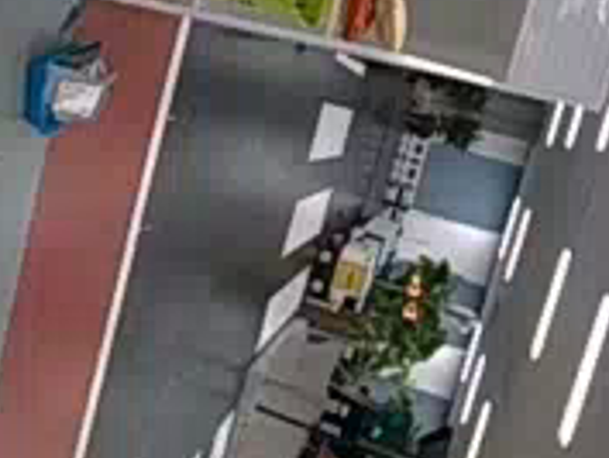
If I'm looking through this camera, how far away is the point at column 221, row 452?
Its depth is about 677.4 cm.

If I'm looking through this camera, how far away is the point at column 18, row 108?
Its depth is about 208.1 cm.

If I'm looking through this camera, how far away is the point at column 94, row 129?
Its depth is about 260.8 cm.

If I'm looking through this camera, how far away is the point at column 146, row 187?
Its depth is about 321.9 cm.

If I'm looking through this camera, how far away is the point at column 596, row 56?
Its depth is about 154.1 cm.

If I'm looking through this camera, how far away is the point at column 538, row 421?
Its depth is about 779.0 cm.

